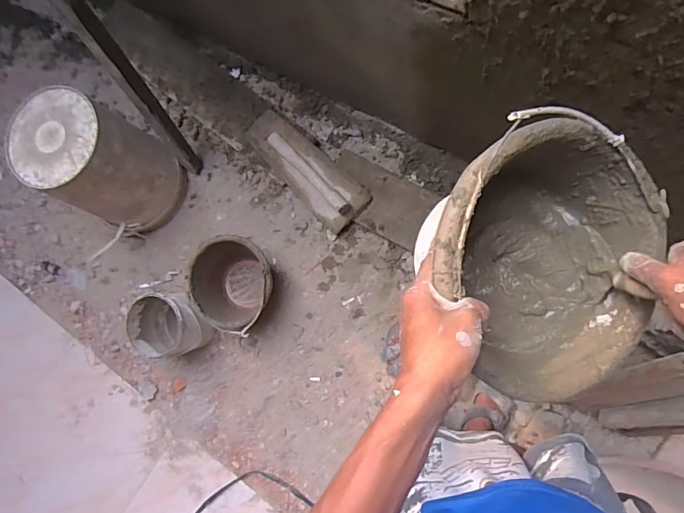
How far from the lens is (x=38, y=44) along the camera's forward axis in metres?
1.53

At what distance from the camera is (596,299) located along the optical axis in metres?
0.46

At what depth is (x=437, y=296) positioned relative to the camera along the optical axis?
1.182 feet

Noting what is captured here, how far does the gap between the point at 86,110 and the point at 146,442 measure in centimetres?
94.6

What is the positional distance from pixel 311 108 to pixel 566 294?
1069 millimetres

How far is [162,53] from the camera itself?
143.3 centimetres

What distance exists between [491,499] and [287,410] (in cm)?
89.1

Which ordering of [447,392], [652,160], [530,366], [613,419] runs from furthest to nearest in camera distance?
[613,419] > [652,160] > [530,366] > [447,392]

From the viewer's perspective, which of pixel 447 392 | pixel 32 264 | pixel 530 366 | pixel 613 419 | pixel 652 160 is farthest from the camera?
pixel 32 264

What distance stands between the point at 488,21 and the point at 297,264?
79.5cm

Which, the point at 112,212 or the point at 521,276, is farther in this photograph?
the point at 112,212

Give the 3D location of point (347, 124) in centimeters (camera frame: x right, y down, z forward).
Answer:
(1.9, -38.4, 134.8)

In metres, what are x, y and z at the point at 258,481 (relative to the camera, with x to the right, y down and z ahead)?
(-0.245, 0.664, 1.271)

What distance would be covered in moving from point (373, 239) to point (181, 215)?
58.4cm

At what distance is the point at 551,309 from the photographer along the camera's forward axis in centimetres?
46.7

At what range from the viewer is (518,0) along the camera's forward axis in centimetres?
60.7

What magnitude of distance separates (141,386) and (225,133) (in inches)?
32.51

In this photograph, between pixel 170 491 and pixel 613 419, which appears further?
pixel 170 491

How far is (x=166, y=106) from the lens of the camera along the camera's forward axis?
141.1 cm

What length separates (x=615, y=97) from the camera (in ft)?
2.23

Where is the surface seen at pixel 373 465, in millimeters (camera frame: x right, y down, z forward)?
(23, 150, 306)

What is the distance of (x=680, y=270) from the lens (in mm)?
329

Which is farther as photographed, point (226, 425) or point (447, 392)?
point (226, 425)
